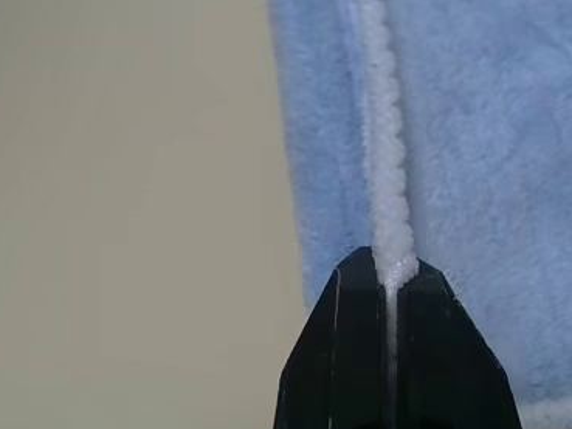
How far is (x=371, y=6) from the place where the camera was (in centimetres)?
15.4

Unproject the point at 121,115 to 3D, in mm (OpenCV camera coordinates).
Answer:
(-44, -27, 167)

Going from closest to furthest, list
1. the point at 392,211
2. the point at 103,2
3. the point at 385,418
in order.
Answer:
1. the point at 385,418
2. the point at 392,211
3. the point at 103,2

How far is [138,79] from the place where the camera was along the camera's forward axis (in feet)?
0.56

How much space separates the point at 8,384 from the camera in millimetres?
146

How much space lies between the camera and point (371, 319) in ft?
0.32

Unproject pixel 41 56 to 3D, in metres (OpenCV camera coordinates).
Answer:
(-0.067, -0.043, 0.171)

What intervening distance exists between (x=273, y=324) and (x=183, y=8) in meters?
0.09

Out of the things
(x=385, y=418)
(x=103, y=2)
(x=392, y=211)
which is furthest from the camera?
(x=103, y=2)

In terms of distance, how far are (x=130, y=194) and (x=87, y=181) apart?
0.46 inches

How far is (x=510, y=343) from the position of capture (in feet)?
0.44

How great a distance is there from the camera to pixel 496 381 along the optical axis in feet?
0.28

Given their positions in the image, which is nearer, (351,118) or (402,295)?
(402,295)

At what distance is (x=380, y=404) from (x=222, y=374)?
7.3 centimetres

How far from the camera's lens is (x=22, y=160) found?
0.16m

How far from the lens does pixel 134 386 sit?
0.15 metres

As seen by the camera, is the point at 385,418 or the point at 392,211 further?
the point at 392,211

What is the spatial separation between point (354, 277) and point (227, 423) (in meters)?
0.06

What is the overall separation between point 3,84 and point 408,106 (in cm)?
10.8

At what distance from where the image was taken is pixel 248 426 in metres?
0.14

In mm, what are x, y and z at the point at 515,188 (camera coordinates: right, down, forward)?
(56, -6, 145)
